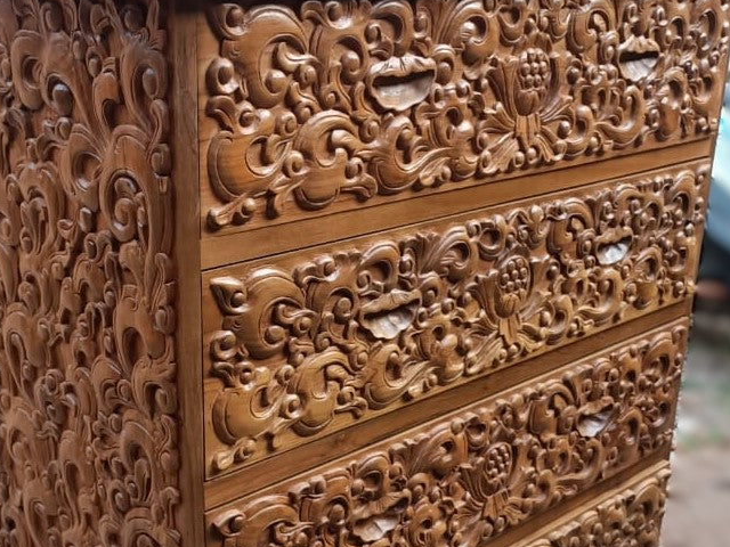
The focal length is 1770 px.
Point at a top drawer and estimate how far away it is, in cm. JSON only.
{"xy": [441, 90], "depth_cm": 171.9}
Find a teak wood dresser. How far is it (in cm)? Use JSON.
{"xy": [300, 391], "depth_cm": 171.0}
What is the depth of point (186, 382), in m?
1.62
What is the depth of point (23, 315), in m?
1.79
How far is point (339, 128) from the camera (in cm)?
163.4
